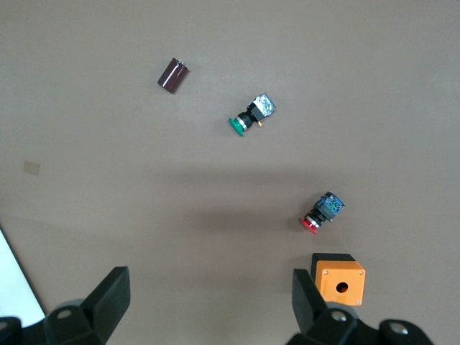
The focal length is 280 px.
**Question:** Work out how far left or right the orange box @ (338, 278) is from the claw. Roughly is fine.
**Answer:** right by 20 cm

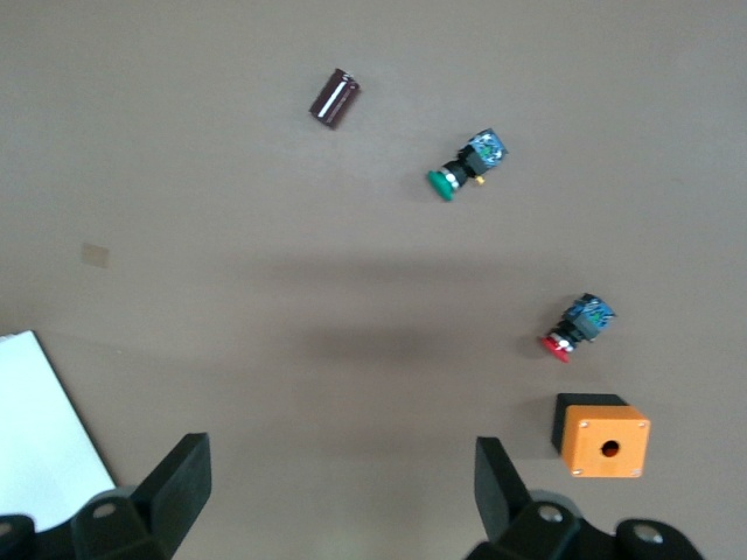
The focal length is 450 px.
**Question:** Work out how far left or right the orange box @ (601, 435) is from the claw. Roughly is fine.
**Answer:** right by 26 cm

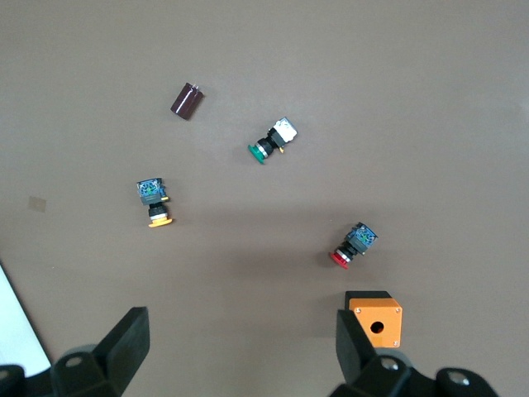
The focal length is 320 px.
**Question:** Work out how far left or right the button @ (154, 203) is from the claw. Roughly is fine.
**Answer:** left by 17 cm

